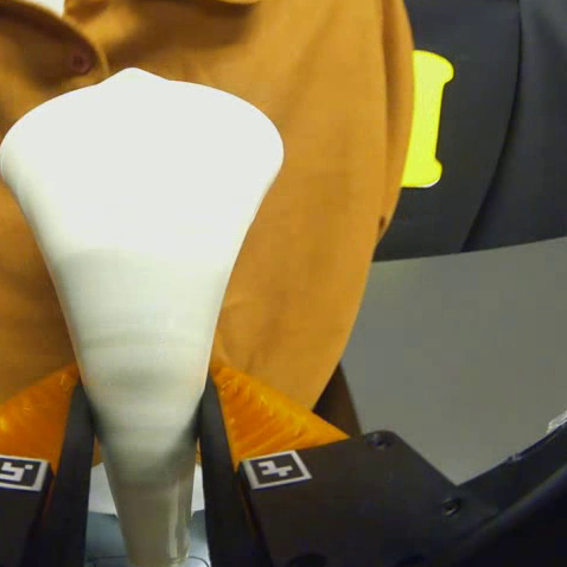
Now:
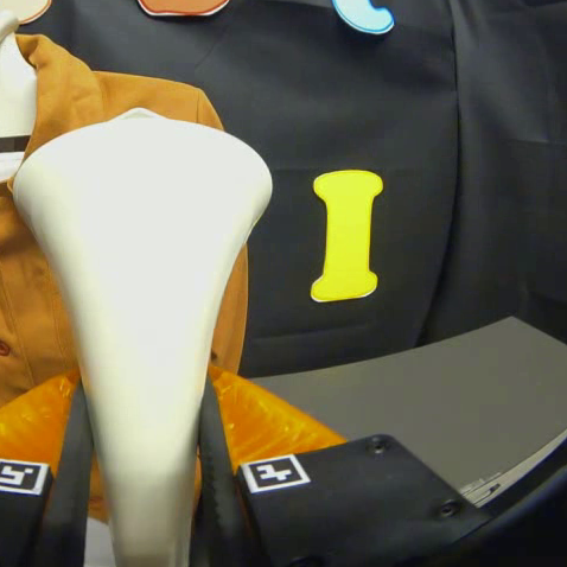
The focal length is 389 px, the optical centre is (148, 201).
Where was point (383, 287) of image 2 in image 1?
[445, 180]
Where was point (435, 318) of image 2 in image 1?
[483, 226]
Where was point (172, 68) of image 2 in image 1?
out of view
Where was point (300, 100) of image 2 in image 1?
out of view
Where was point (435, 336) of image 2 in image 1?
[481, 244]
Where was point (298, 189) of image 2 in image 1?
hidden
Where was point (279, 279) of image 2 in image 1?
hidden
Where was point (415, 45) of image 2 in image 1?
out of view
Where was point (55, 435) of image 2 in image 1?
on the gripper
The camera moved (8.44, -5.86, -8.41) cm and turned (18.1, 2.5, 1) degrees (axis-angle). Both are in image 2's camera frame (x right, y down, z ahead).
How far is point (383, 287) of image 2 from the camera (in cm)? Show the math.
Same point in image 1: (445, 180)
Lens distortion: too large to triangulate
Estimated depth ≈ 82.0 cm
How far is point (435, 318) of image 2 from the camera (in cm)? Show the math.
Same point in image 1: (483, 226)
Lens distortion: too large to triangulate
Estimated depth ≈ 85.1 cm
